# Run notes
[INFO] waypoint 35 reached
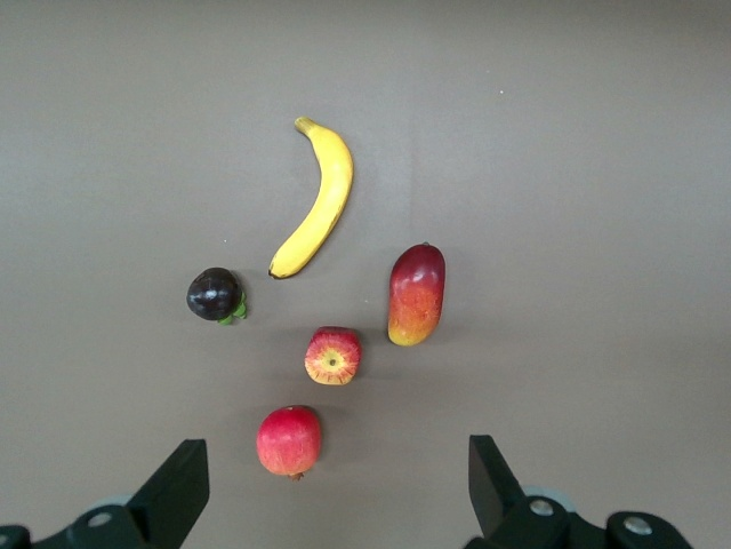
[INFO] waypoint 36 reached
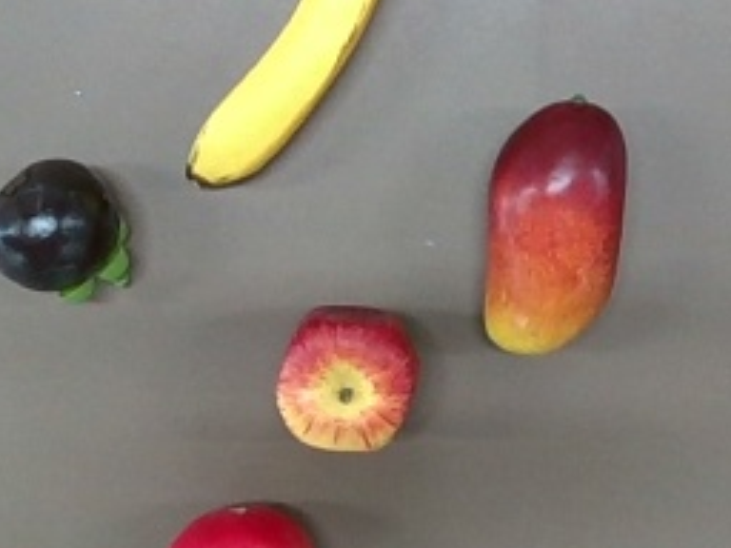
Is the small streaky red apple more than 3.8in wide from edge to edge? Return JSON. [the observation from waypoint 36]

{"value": false}

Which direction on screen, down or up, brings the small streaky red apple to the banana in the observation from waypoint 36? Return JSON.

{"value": "up"}

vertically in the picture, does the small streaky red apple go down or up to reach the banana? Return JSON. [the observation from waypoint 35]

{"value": "up"}

